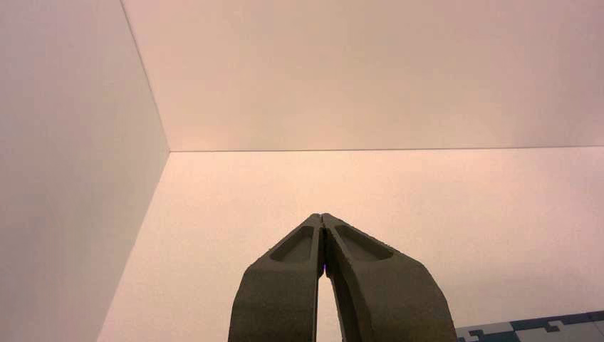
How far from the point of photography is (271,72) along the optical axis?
22.20 inches

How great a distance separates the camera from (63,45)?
1.200ft

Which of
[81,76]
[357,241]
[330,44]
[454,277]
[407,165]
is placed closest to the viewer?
[357,241]

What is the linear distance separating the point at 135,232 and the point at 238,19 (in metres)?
0.401

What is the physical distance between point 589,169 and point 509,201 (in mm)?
231

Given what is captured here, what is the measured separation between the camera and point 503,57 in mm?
557

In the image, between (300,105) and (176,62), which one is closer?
(176,62)

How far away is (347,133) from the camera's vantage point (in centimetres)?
66.3

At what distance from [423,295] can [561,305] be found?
553 millimetres

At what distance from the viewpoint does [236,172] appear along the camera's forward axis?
0.640m

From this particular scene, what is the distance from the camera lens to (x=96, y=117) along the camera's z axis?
427 millimetres

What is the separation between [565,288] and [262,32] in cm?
63.1

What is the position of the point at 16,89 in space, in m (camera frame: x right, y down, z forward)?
(-0.284, -0.083, 0.306)

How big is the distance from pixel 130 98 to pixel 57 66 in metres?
0.157

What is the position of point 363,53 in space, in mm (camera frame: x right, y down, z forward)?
(111, -211, 544)

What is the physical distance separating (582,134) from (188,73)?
85.3 centimetres

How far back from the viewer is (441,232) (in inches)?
21.37

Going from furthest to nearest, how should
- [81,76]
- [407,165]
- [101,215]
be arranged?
[407,165] → [101,215] → [81,76]

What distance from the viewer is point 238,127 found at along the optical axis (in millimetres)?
642

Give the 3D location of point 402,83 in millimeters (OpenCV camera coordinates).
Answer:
(192, -169, 587)

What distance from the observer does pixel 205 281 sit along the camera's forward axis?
0.479m

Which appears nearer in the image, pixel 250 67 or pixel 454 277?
pixel 454 277

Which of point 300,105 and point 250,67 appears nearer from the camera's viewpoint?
point 250,67
